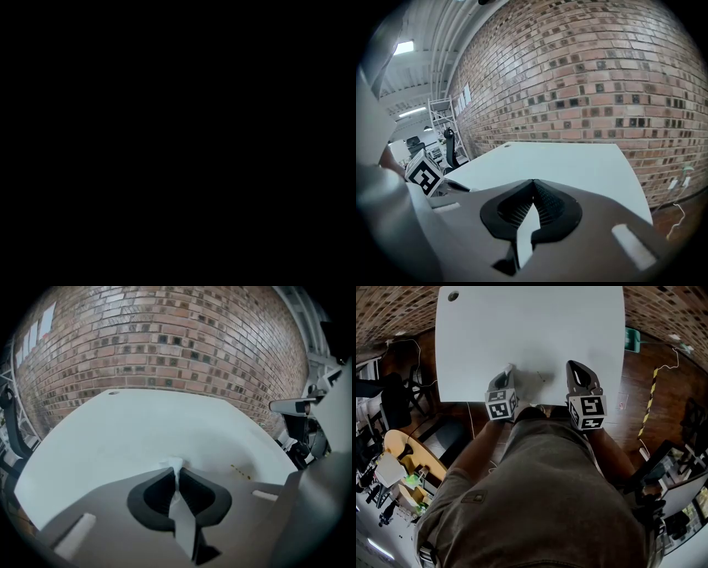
Q: I'd like the distance from the camera to the white table at (x=126, y=435). Use a full sentence.
A: The white table at (x=126, y=435) sits 155 mm from the camera.
Q: Can you estimate how far the surface at (x=150, y=374) is from the white table at (x=126, y=435)? Use a full sentence.
A: distance from the white table at (x=126, y=435) to the surface at (x=150, y=374) is roughly 412 mm
Q: I need to know: is the surface at (x=141, y=453) nearer the camera than the surface at (x=202, y=354) is?
A: Yes.
